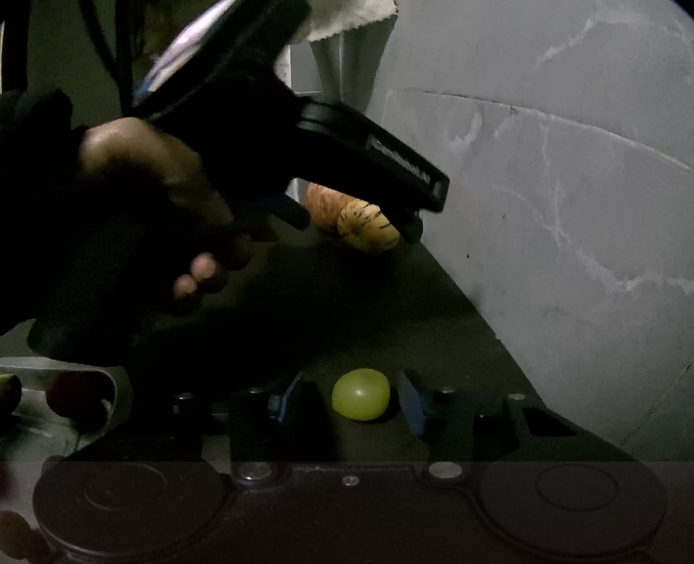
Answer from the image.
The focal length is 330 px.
Moving at the same steady speed straight from the camera, which could the gripper reach last, the tan round fruit near (365,227) or the green grape near (362,392)?

the tan round fruit

Assuming the tan round fruit near (365,227) and the green grape near (362,392) were identical in real size, which would cover more pixels, the tan round fruit near (365,227) or the green grape near (362,392)?

the green grape

